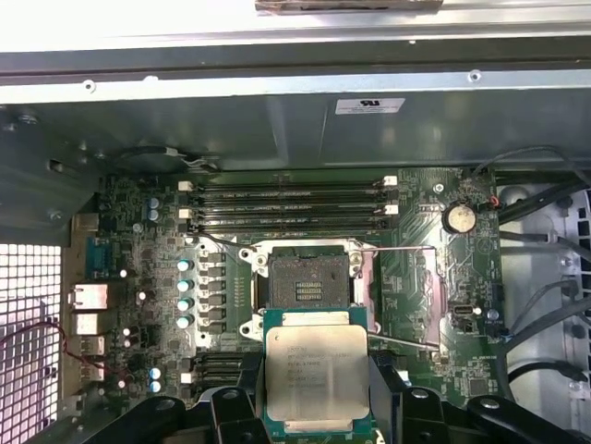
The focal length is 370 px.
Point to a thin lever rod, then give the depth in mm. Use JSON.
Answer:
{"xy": [406, 342], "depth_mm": 266}

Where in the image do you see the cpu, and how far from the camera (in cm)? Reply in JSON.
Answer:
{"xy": [316, 375], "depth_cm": 15.3}

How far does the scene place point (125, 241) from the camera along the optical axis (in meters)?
0.277

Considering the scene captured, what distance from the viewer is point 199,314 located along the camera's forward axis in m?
0.270

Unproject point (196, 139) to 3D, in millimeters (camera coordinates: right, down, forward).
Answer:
(-57, -51, 214)

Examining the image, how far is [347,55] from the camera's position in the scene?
0.129 metres

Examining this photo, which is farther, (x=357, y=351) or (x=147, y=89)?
(x=357, y=351)

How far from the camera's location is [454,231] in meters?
0.271

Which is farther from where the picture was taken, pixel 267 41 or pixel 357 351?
pixel 357 351

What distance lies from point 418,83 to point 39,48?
0.137 m

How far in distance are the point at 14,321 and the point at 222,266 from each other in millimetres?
126

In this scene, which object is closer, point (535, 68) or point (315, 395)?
point (535, 68)

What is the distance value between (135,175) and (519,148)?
0.271m

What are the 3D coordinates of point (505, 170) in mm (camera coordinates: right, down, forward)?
(169, -44, 289)

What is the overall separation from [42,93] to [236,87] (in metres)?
0.071

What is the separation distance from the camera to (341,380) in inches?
6.00

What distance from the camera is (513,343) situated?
9.37 inches

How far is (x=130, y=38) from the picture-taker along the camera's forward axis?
131 mm

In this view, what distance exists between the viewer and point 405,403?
10.7 centimetres
